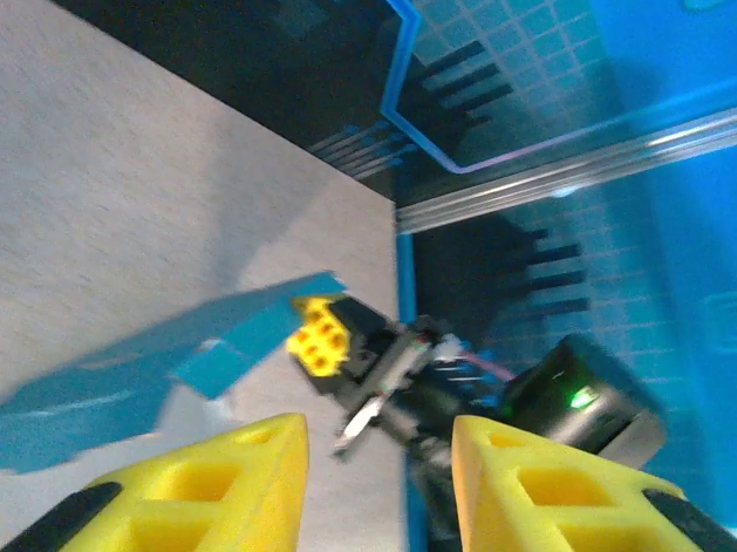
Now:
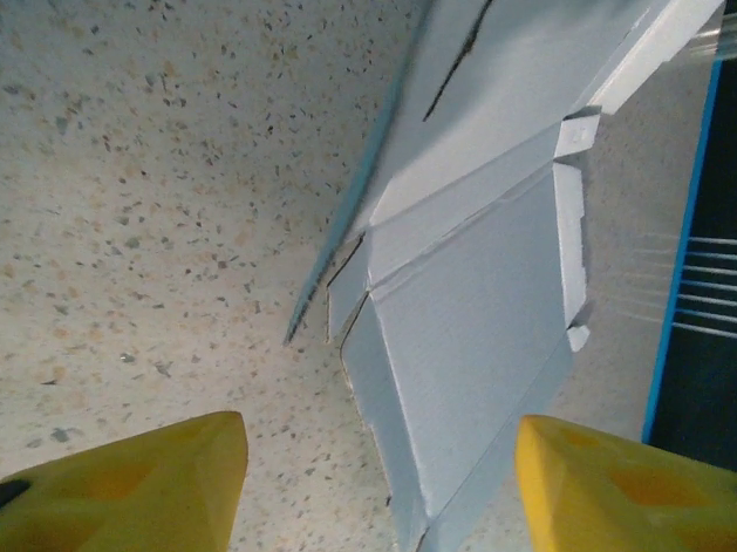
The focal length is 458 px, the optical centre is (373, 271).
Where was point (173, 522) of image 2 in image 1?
on the gripper
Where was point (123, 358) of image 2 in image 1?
out of view
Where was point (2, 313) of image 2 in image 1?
out of view
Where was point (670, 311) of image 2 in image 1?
hidden
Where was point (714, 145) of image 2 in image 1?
[417, 287]
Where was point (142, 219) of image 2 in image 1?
out of view
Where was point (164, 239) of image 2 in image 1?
out of view
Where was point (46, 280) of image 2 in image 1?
out of view
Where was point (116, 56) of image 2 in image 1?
out of view
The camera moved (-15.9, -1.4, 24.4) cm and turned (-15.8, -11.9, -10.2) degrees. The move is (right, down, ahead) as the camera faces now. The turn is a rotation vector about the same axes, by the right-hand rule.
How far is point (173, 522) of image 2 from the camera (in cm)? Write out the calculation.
Match in image 1: it moves with the camera, so can't triangulate
Depth by eye ≈ 6.4 cm
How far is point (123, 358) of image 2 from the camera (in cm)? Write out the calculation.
Match in image 1: out of view, so can't triangulate
Depth by eye ≈ 13.7 cm
